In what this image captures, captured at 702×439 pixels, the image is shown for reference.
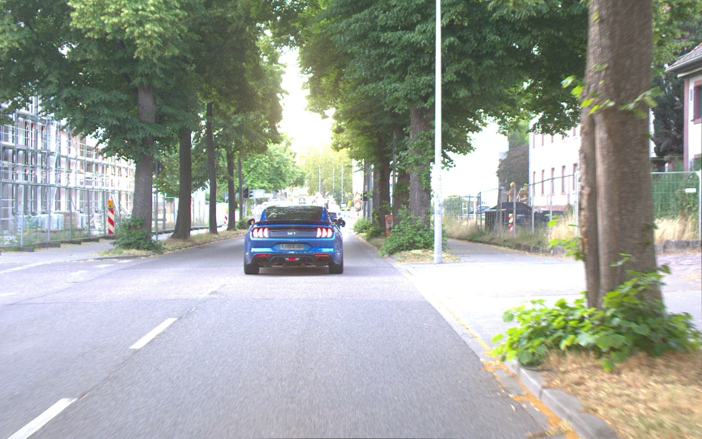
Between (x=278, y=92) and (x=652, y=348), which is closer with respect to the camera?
(x=652, y=348)

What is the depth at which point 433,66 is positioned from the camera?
34.1 meters

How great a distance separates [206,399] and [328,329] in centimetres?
485

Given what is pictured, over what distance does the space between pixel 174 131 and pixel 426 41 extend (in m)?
9.69

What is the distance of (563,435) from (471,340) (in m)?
5.14

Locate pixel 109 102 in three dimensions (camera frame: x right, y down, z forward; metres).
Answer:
(-7.26, -3.38, 38.00)

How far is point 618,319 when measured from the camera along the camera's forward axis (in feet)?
31.5

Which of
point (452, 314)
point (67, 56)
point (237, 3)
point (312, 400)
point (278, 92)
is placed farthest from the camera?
point (278, 92)

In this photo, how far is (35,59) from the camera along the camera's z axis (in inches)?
1481

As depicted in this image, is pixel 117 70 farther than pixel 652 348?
Yes

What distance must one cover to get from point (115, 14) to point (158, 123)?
694 cm

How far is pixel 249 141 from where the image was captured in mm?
74592

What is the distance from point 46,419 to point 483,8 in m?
25.4

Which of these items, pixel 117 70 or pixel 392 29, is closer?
pixel 392 29

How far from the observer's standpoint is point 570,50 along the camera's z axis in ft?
123

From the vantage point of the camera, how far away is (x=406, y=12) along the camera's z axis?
107 feet

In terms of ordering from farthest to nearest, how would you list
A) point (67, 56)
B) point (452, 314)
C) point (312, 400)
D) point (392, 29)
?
point (67, 56)
point (392, 29)
point (452, 314)
point (312, 400)

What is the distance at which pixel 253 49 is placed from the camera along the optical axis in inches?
1918

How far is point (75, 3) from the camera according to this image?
3694 cm

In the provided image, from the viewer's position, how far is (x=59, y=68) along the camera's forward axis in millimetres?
37469

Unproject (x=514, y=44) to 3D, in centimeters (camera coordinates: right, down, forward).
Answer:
(430, -438, 3241)

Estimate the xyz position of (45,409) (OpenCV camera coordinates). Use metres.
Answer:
(-2.10, 1.34, 8.66)

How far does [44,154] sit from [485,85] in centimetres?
5109
